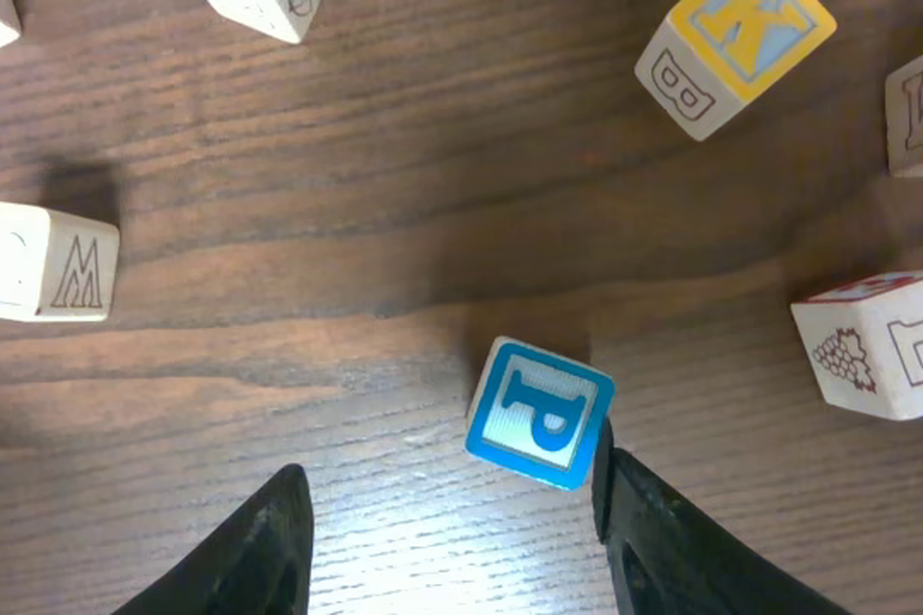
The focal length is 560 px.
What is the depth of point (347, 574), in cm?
16.6
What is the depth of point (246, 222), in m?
0.17
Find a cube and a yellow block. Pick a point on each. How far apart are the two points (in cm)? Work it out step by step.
Cube: at (24, 265), depth ≈ 14.3 cm
Yellow block: at (749, 36), depth ≈ 13.3 cm
Gap across the image ≈ 19.1 cm
Depth gap = 14.3 − 13.3 = 1.0 cm
Total distance = √(gap across the image² + depth gap²) = √(19.1² + 1.0²) = 19.1 cm
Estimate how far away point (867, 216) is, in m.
0.16
